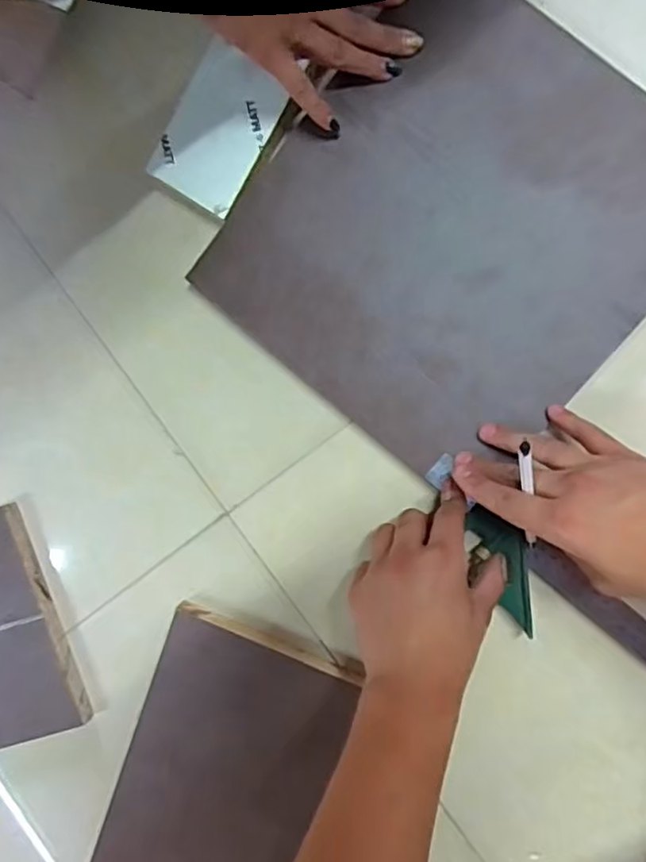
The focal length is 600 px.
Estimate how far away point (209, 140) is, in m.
0.452
